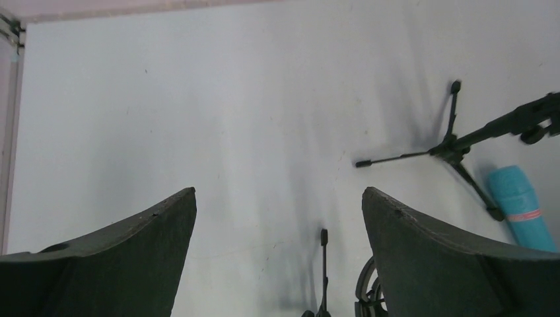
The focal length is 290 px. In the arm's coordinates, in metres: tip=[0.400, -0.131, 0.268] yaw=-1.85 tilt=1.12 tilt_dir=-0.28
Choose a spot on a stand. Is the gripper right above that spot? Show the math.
Stand: at (520, 122)
Spot straight below the gripper: (280, 217)
Offset right in the picture ≈ 0.229 m
Offset up in the picture ≈ 0.080 m
Picture right, in the arm's axes = (cos(yaw), sin(yaw)) = (cos(-1.85), sin(-1.85)) = (-0.276, -0.961)
Picture up, in the arm's axes = (-sin(yaw), cos(yaw)) = (0.961, -0.276)
Move = offset right × picture right + offset up × picture up = 0.229 × (-0.276, -0.961) + 0.080 × (0.961, -0.276) = (0.014, -0.242) m
New position = tip + move = (0.400, -0.131) + (0.014, -0.242) = (0.414, -0.373) m
Length of the move = √(0.014² + (-0.242)²) = 0.242 m
Lined up (within 0.02 m)? 0.242 ≥ 0.02, so no
